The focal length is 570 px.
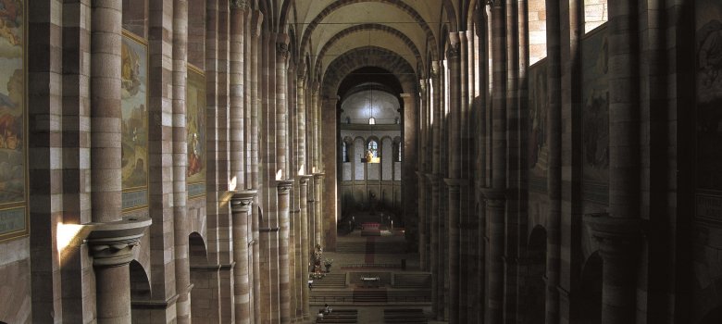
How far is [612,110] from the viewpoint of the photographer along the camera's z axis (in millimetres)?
8969

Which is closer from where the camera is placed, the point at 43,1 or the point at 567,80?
the point at 43,1

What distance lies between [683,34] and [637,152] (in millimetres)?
1824

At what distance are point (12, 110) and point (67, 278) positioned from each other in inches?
100

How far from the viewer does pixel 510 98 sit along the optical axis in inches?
655

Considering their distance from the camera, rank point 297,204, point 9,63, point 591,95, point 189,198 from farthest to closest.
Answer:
point 297,204
point 189,198
point 591,95
point 9,63

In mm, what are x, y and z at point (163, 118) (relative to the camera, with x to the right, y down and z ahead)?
(-4140, -902, 11891)

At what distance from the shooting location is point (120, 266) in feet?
29.8

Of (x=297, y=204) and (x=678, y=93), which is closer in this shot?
(x=678, y=93)

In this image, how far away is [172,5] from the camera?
41.1 feet

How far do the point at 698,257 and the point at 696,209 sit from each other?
653mm

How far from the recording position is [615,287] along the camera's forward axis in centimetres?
889

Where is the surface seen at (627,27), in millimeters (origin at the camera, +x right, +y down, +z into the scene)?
(4117, -2084, 8781)

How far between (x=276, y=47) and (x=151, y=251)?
15087mm

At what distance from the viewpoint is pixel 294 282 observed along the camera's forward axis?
101 ft

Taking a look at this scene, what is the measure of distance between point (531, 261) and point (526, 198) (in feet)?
5.84

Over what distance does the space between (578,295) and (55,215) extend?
31.8 ft

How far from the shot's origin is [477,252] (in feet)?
72.2

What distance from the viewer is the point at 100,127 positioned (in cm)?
892

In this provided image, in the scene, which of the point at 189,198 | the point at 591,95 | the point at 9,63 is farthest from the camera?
the point at 189,198

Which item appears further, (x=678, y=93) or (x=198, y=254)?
(x=198, y=254)

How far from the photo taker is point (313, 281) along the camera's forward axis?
4112 cm

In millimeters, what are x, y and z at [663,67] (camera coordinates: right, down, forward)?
(4376, -1374, 8219)
